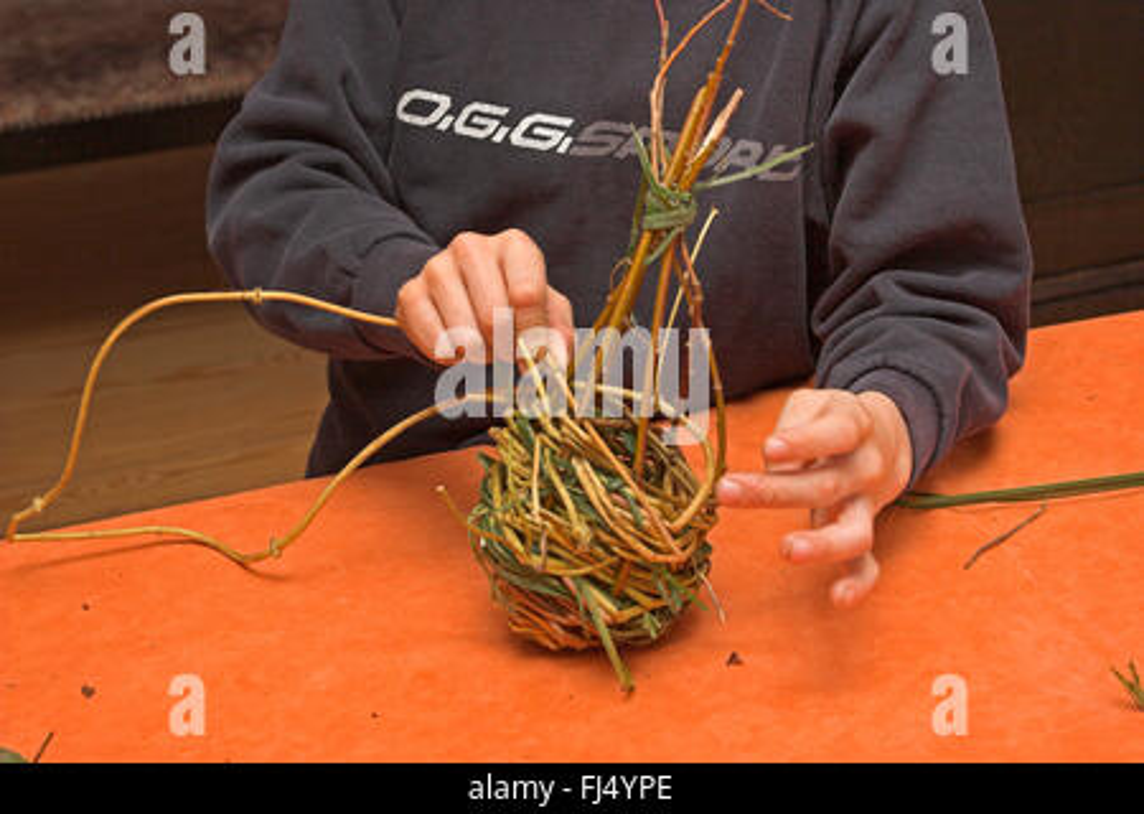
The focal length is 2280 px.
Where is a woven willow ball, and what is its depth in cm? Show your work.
Location: (591, 532)
Opposite edges: (494, 438), (677, 616)
Span in the image = √((677 - 494)² + (616 - 438)²) = 255 px
Actual span ≈ 12.5 cm
Depth = focal length × actual span / span in the image = 2280 × 12.5 / 255 = 111.8 cm
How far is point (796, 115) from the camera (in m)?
1.426
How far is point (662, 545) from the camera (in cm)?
110.1
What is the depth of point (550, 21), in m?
1.470
